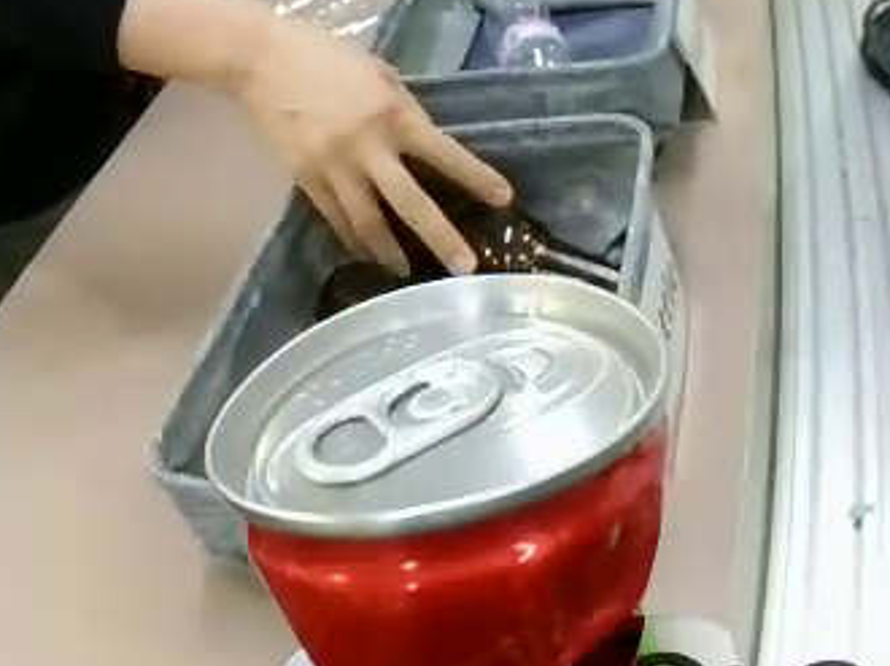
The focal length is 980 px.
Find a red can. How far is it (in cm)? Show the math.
Position in the image: (438, 462)
Edge pixels: (273, 593), (664, 392)
Span in the image = √((664 - 273)² + (593 - 392)²) = 440 px
Physical span ≈ 4.4 cm
Depth = focal length × physical span / span in the image = 980 × 4.4 / 440 = 9.8 cm
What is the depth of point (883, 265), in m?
0.682
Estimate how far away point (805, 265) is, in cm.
70.9
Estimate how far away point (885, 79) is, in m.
0.835
